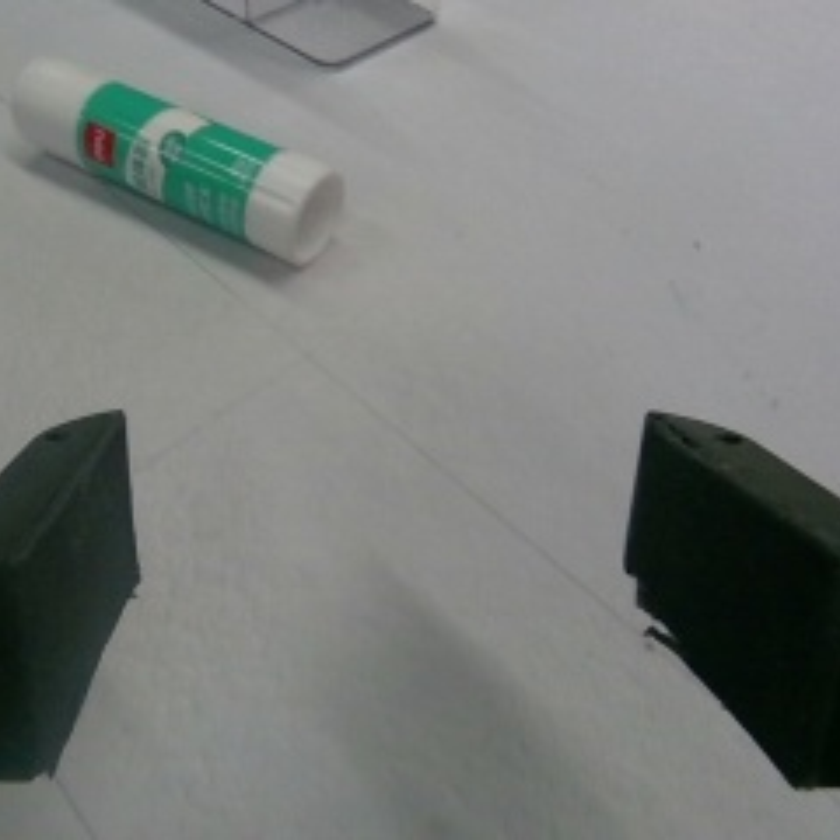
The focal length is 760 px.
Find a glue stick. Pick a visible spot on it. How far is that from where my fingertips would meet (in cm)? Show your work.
Where the fingertips would meet: pixel (374, 463), depth ≈ 11.2 cm
Glue stick: pixel (246, 183), depth ≈ 18.5 cm
Forward = object depth - fingertip depth = 18.5 - 11.2 = 7.3 cm
Right of the fingertips ≈ -2.5 cm
Down from the fingertips ≈ -6.4 cm
Straight-line distance = √(forward² + right² + down²) = √(7.3² + (-2.5)² + (-6.4)²) = 10.0 cm
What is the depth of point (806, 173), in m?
0.228
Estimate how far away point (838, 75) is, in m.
0.262
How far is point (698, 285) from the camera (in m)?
0.198
